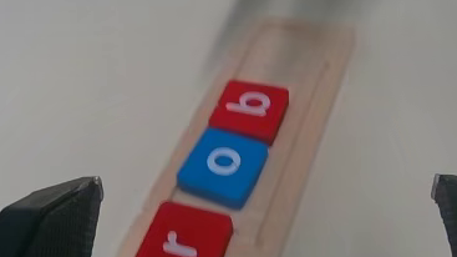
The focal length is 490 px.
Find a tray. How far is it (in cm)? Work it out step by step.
Pixel: (296, 95)
Opposite edges: (180, 142), (304, 186)
Span in pixels = √((304 - 180)² + (186 - 142)²) = 132 px
Physical span ≈ 6.1 cm
Distance from the camera = focal length × physical span / span in pixels = 490 × 6.1 / 132 = 22.6 cm
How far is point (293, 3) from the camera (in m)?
0.29
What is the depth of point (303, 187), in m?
0.21
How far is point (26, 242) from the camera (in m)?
0.07
